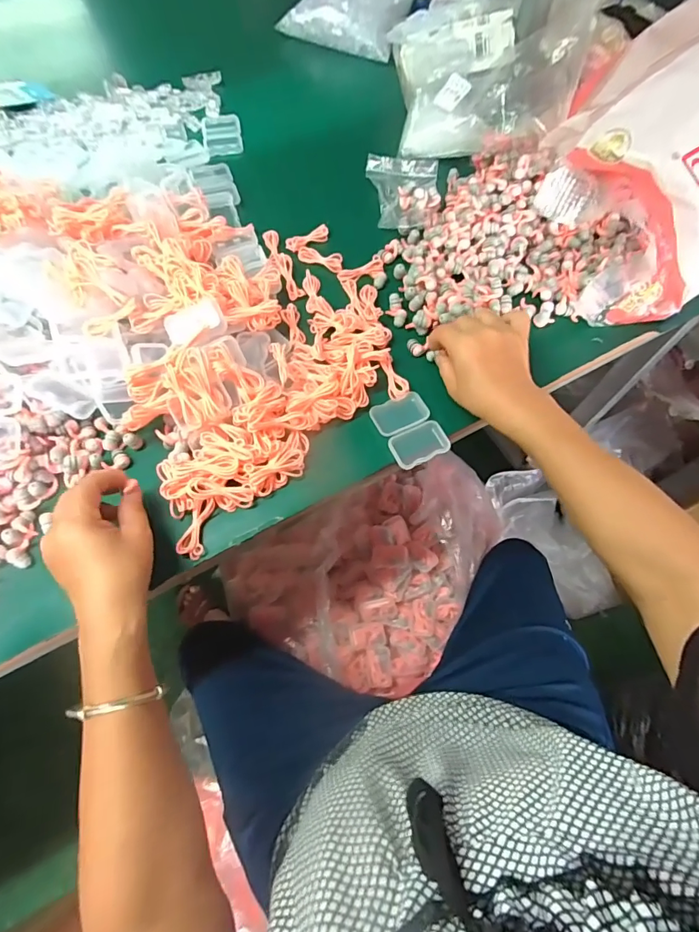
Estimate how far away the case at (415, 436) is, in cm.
43.7
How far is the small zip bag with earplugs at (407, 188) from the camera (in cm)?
56.9
